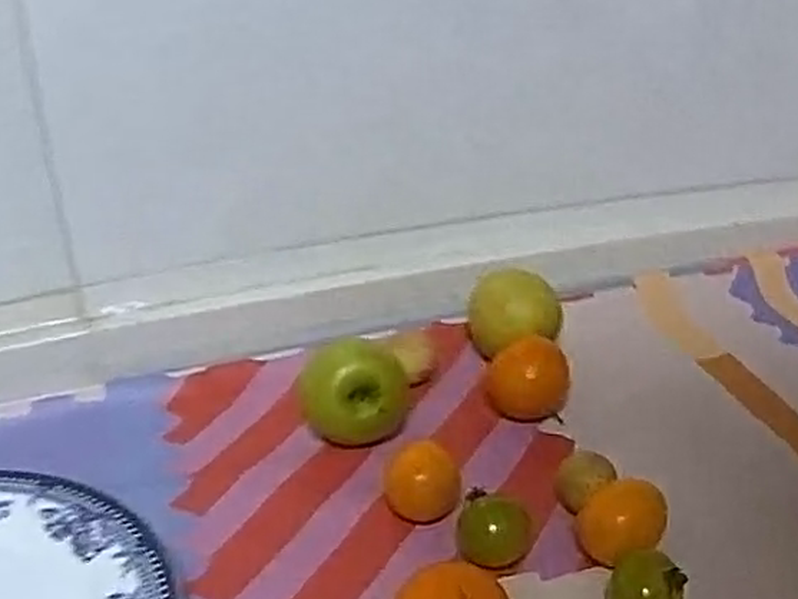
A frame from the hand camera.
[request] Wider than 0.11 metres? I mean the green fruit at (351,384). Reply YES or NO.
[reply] NO
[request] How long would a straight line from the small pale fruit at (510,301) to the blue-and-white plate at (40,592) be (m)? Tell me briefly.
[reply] I get 0.262 metres.
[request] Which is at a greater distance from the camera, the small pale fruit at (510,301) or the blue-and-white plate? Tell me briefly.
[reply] The small pale fruit is further.
